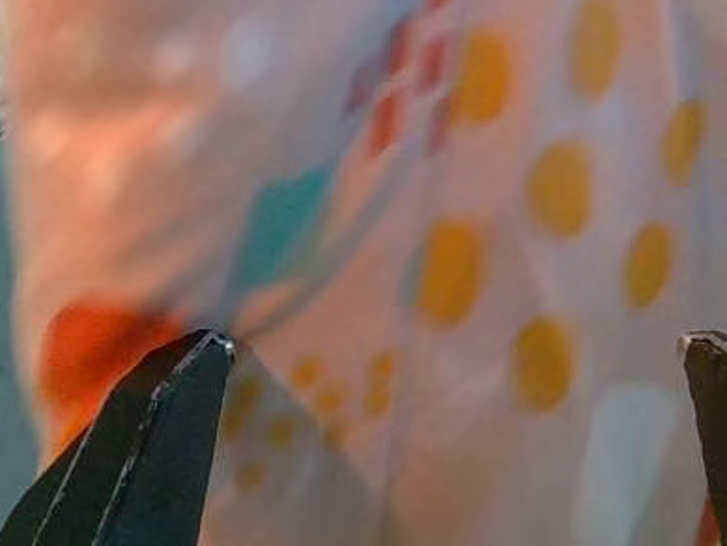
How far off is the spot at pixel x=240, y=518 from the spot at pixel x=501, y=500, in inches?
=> 1.7 in
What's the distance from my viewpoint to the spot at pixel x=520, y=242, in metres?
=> 0.124 m
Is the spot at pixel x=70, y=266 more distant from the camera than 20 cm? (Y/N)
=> N
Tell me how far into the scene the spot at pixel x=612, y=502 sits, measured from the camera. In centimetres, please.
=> 13.8 cm
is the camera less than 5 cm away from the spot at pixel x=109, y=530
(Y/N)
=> N
